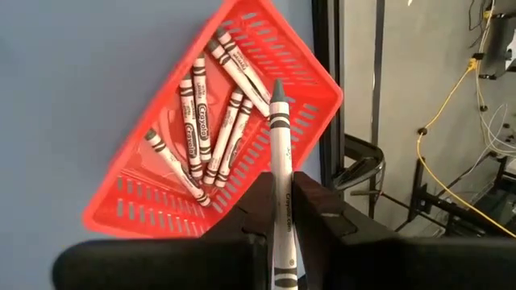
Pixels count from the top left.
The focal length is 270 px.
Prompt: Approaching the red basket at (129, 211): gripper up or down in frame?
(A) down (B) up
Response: A

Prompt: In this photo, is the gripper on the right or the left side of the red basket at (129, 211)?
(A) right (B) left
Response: A

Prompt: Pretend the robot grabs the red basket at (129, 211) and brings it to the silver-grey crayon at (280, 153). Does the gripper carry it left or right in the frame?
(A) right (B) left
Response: A

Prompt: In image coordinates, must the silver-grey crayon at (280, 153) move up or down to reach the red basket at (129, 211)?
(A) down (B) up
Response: A

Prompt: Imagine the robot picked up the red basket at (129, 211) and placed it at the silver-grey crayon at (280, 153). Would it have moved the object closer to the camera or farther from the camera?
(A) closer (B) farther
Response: A

